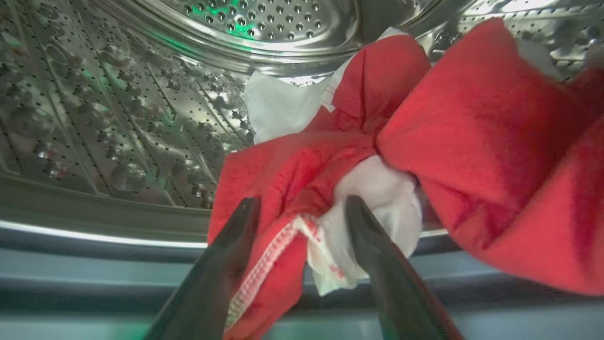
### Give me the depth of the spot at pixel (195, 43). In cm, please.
~30.9cm.

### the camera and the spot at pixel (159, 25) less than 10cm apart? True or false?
False.

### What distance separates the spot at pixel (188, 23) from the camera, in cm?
~29.5cm.

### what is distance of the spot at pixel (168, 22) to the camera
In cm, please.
~29.1cm.

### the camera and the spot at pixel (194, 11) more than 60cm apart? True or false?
False.

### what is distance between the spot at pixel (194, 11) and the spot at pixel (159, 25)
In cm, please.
~5.2cm.

